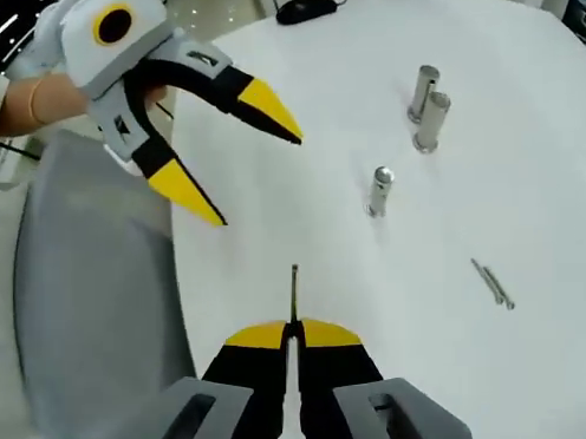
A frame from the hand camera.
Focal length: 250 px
I'd like to know which is nearer the camera: the spot at pixel column 290, row 407 or the spot at pixel column 349, row 345. -> The spot at pixel column 349, row 345.
Which of these is closer to the viewer: the spot at pixel column 278, row 332 or the spot at pixel column 488, row 123? -> The spot at pixel column 278, row 332.
Depth reading at the spot at pixel column 454, row 254? -> Around 0.180 m.
Could you estimate how far the spot at pixel column 297, row 56 is from the camera? -> Around 0.298 m.
Is the separation between the spot at pixel column 160, row 284 and the camera under 0.1 m? -> No.
